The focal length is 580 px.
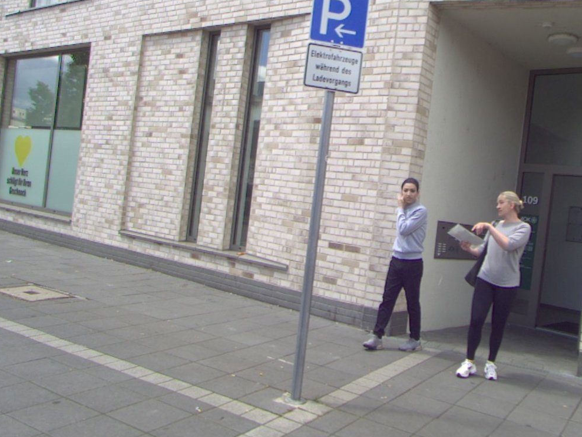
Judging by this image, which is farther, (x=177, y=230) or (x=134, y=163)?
(x=134, y=163)

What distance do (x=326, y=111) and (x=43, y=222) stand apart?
7.14 meters

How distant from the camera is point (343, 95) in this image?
13.8ft

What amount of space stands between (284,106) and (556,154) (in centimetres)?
623

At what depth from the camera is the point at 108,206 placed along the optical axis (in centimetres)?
1048

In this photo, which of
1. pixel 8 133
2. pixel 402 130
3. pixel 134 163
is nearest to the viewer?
pixel 402 130

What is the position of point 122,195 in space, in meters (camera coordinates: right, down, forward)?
(-2.86, -0.38, 10.23)

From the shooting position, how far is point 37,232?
1211 cm

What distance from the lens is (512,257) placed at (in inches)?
201

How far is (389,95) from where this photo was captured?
6.76 m

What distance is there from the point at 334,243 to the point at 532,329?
11.6ft

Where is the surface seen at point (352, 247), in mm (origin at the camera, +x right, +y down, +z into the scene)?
(751, 336, 6992)

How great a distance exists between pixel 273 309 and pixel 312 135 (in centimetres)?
221

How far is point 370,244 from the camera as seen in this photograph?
22.5 ft

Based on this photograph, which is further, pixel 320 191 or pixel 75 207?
pixel 75 207

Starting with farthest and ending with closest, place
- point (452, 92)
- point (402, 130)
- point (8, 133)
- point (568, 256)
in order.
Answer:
point (8, 133)
point (568, 256)
point (452, 92)
point (402, 130)

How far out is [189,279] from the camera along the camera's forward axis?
8921 mm

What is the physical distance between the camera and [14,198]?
524 inches

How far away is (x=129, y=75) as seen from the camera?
405 inches

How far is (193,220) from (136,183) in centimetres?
146

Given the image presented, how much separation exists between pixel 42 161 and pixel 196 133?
16.2 ft

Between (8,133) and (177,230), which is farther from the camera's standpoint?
(8,133)

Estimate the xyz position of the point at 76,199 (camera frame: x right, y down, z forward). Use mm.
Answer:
(-3956, -339, 11163)
